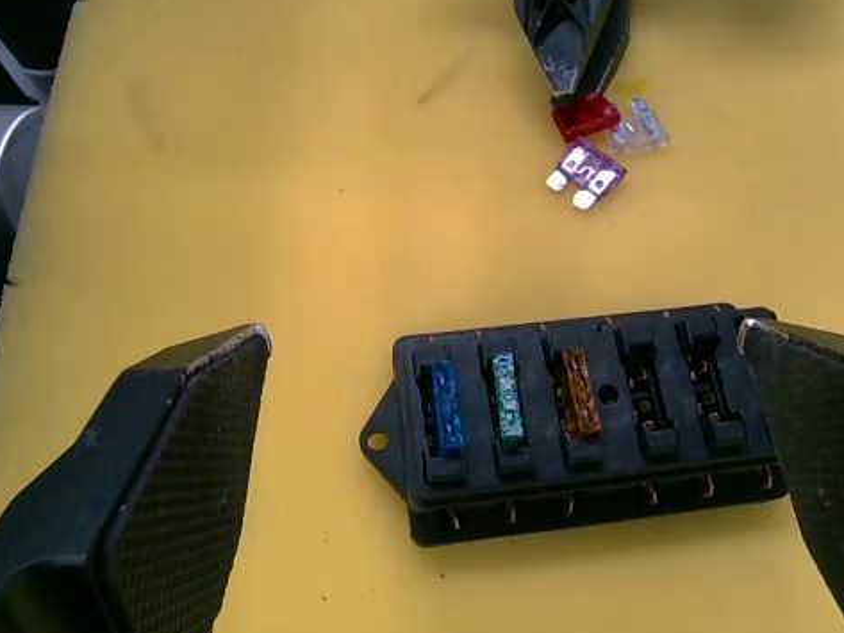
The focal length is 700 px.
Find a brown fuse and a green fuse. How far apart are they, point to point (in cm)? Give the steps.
Brown fuse: pixel (573, 384), depth: about 15.5 cm
Green fuse: pixel (511, 391), depth: about 15.1 cm
Gap across the image: about 1.4 cm
Depth gap = 15.5 - 15.1 = 0.4 cm
Distance = sqrt(gap across the image^2 + depth gap^2) = sqrt(1.4^2 + 0.4^2) = 1.5 cm
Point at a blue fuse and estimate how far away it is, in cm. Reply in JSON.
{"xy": [441, 402], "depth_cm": 15.4}
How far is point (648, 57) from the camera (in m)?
0.230
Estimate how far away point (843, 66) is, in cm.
23.2
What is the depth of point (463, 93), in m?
0.221
